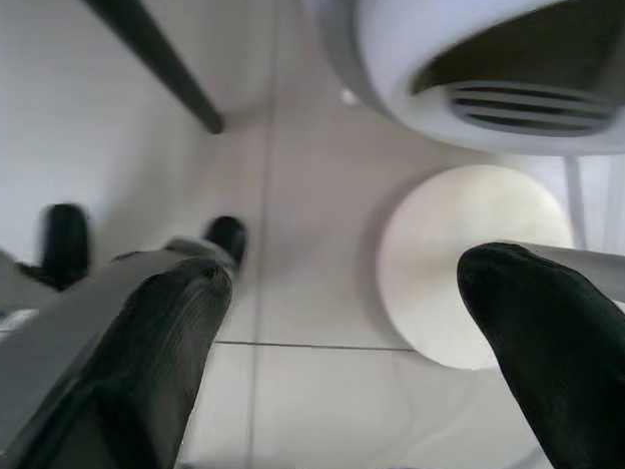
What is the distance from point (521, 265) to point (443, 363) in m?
0.594

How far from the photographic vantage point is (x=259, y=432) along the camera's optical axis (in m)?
0.636

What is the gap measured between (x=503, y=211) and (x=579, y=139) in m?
0.205

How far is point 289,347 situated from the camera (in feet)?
2.095

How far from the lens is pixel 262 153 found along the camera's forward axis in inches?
24.54

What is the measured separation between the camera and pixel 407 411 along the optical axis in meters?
0.661

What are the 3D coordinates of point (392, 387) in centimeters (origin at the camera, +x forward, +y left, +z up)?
(65.7, -12.8, -24.6)

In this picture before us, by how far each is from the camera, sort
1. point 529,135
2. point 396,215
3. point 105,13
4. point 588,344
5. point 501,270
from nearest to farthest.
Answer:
1. point 588,344
2. point 501,270
3. point 105,13
4. point 529,135
5. point 396,215

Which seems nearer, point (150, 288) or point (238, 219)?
point (150, 288)

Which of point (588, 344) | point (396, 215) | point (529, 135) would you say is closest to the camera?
point (588, 344)

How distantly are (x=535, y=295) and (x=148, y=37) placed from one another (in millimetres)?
304

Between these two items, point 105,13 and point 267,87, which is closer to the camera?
point 105,13

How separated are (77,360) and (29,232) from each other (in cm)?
67.1

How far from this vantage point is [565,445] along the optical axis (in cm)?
6.9

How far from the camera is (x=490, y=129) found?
42.6 centimetres

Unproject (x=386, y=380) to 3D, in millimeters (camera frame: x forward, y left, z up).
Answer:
(656, -118, -235)

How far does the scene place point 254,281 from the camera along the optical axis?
0.626 m

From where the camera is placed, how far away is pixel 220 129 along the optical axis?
0.598 meters

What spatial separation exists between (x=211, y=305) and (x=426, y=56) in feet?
0.902

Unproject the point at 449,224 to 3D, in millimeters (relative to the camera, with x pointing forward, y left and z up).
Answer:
(614, -207, 15)

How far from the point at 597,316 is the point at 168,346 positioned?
0.070 m

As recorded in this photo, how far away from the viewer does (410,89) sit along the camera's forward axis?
351 mm

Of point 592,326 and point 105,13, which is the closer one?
point 592,326
